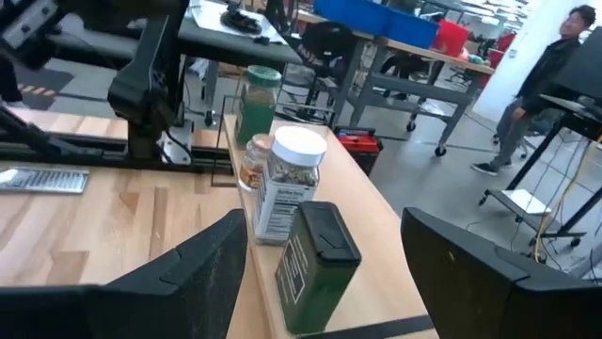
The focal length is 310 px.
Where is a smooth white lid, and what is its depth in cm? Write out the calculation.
Location: (299, 145)
Endpoints: (275, 140), (324, 152)
Apparent size = √((324 − 275)² + (152 − 140)²) = 50 px
Physical size ≈ 4.1 cm
Depth = focal length × physical size ÷ apparent size = 310 × 4.1 ÷ 50 = 25.4 cm
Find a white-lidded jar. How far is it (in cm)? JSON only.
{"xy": [289, 183], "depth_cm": 25.3}
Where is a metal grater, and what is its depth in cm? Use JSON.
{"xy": [22, 179], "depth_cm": 46.2}
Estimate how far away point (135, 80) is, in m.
0.485
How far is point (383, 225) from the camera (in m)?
0.370
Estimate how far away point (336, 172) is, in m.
0.446
